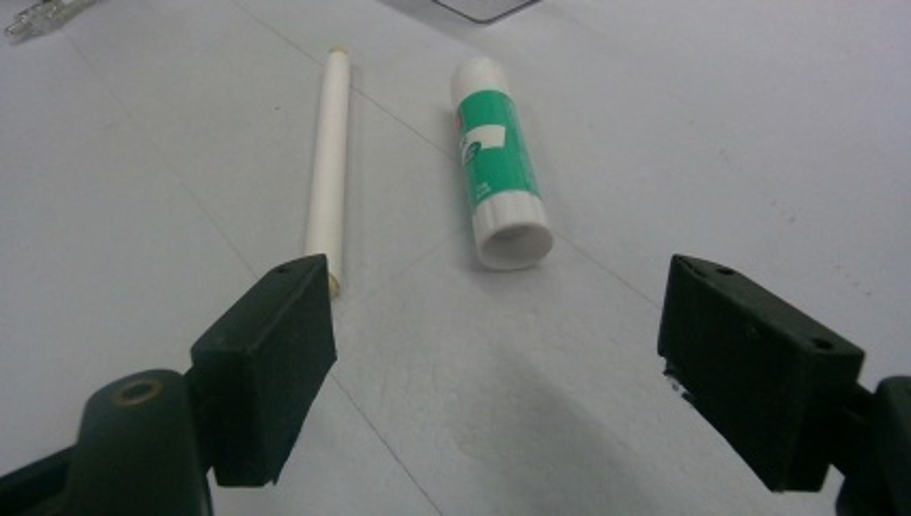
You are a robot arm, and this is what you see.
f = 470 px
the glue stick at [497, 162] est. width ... 0.9 inches
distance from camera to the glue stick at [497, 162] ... 6.3 inches
